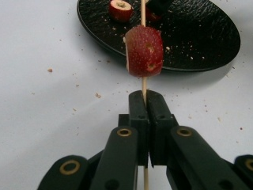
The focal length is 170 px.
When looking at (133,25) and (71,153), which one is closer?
(71,153)

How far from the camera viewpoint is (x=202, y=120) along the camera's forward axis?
15.8 cm

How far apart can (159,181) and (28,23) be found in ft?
0.720

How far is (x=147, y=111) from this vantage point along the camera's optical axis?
0.305 feet

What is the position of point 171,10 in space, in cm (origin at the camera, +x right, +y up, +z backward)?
(6.7, 12.7, -25.8)

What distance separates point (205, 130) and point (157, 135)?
96 mm

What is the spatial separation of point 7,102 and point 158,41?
131mm

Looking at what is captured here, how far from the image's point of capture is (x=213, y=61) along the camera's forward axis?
0.182 metres

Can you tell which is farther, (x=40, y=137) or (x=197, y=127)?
(x=197, y=127)

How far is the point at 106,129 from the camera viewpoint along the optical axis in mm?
139

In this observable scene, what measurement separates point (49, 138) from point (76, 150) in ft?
0.073

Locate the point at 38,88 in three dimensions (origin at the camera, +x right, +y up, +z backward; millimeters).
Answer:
(-79, 6, -152)

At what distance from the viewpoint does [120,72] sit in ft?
0.586

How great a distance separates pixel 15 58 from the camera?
0.168m

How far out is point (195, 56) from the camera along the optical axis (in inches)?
7.47

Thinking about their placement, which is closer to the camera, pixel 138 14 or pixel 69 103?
pixel 69 103

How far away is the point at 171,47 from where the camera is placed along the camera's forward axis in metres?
0.201
